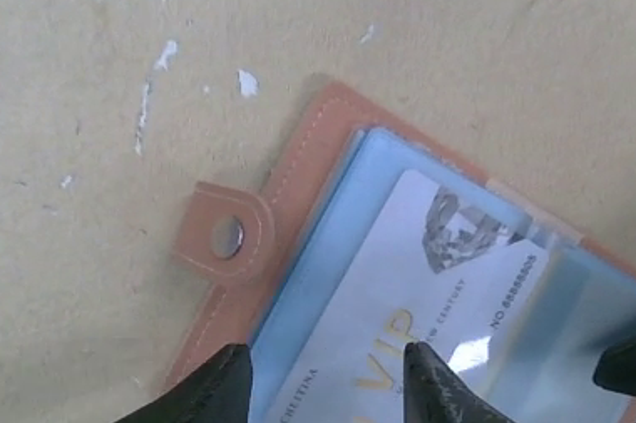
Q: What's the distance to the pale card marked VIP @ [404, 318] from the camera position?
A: I'd estimate 7.4 inches.
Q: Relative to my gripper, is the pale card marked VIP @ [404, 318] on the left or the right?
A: Right, that's it.
